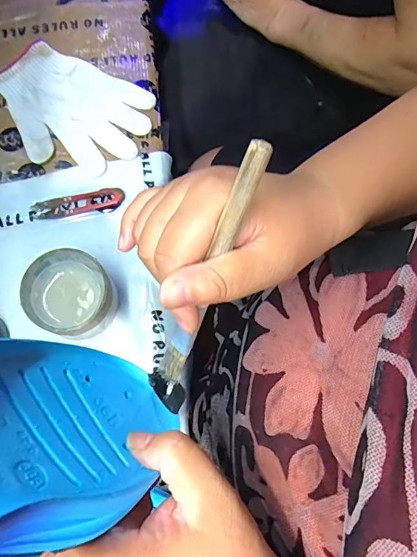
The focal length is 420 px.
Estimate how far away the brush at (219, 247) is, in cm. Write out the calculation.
Edge pixels: (267, 143), (164, 394)
True size across the view ≈ 14.3 cm
Apparent size = √((267 − 164)² + (394 − 143)²) = 271 px
Depth = focal length × true size / apparent size = 420 × 14.3 / 271 = 22.2 cm
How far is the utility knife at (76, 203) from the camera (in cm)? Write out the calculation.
Edge pixels: (29, 213), (125, 196)
True size across the view ≈ 11.0 cm
Apparent size = √((125 − 29)² + (213 − 196)²) = 97 px
Depth = focal length × true size / apparent size = 420 × 11.0 / 97 = 47.6 cm
